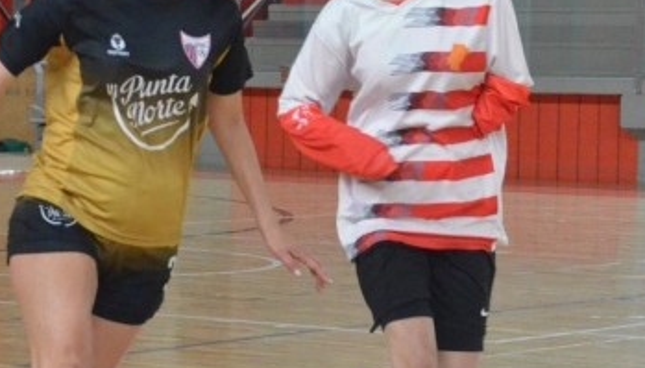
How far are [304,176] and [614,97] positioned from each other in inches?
133

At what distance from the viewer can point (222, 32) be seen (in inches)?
191

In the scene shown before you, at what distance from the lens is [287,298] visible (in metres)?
11.5

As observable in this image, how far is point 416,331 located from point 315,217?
12.0m

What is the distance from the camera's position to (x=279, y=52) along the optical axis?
2615cm

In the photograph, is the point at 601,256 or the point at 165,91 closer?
the point at 165,91

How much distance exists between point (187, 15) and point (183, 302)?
644 cm

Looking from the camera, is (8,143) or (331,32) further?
(8,143)

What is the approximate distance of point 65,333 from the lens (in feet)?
14.7

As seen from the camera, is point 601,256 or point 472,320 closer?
point 472,320

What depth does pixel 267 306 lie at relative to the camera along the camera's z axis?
438 inches

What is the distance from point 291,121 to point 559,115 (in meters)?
18.5

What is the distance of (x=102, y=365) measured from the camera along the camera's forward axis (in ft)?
15.8

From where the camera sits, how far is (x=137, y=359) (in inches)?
348

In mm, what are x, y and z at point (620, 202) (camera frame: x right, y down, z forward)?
(2660, 169, 19920)

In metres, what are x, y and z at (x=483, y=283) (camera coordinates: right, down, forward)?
(0.39, 0.24, 5.39)

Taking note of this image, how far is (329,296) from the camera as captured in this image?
1173 centimetres

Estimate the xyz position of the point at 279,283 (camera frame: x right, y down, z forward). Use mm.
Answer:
(-238, 561, 12353)

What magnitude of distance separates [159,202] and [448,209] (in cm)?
87

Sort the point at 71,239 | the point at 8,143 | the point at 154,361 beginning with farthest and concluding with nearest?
1. the point at 8,143
2. the point at 154,361
3. the point at 71,239

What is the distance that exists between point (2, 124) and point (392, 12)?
23486mm

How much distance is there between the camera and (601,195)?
2100 centimetres

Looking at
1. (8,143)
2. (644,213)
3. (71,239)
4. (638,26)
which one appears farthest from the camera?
(8,143)
